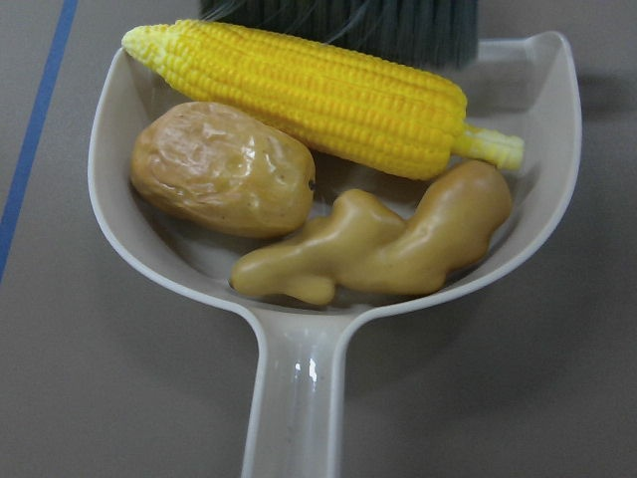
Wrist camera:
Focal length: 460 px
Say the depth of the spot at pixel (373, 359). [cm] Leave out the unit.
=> 22.2
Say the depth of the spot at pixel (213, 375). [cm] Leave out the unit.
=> 22.8
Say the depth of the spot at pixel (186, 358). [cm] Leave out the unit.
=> 23.1
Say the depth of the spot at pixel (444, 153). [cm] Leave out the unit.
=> 20.7
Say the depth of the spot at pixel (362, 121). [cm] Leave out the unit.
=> 20.6
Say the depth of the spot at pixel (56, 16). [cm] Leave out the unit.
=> 30.0
